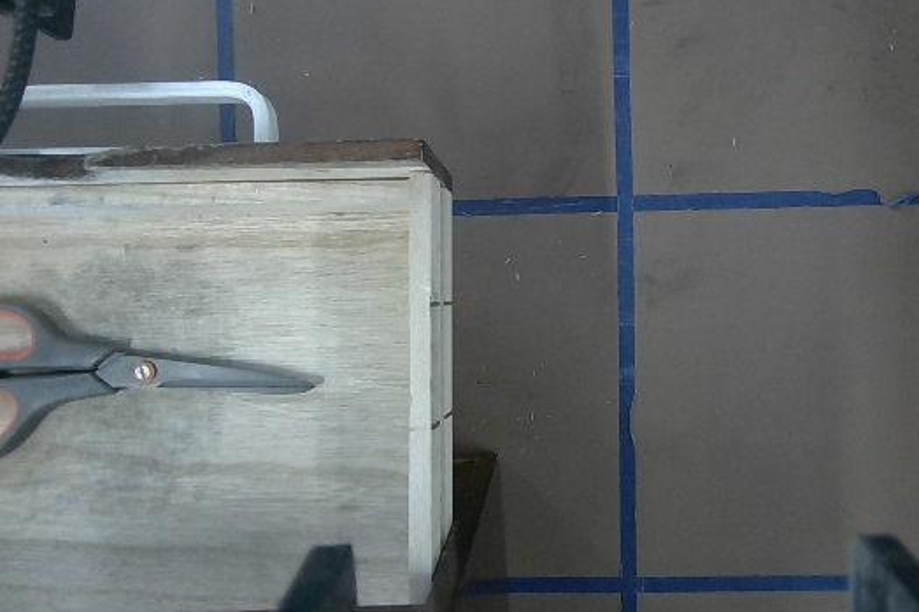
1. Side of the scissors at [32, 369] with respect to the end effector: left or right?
left
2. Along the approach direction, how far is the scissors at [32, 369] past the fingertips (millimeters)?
225 mm
